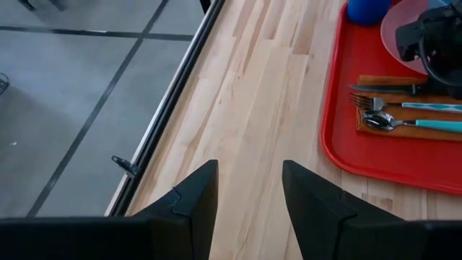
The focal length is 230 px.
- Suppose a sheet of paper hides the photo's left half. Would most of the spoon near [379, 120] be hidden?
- no
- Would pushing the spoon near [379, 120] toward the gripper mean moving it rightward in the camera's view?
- no
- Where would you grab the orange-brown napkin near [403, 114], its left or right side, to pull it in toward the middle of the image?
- left
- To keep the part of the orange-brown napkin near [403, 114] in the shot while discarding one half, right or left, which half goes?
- left
